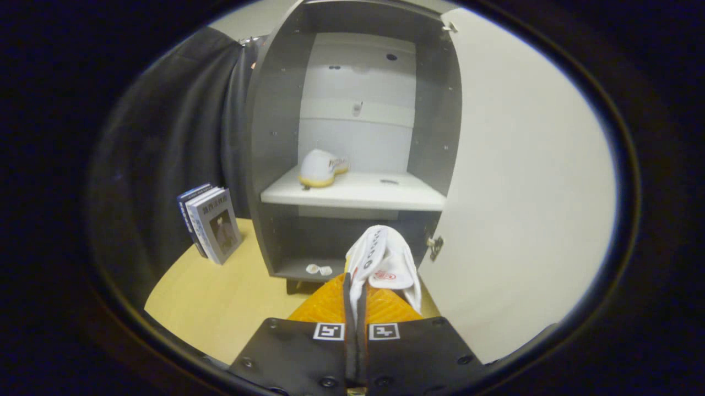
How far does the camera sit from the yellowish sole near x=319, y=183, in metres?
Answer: 0.32m
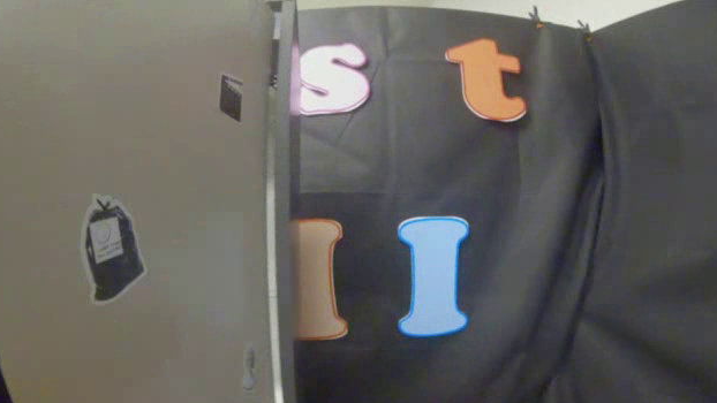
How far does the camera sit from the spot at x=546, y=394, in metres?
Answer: 0.79m
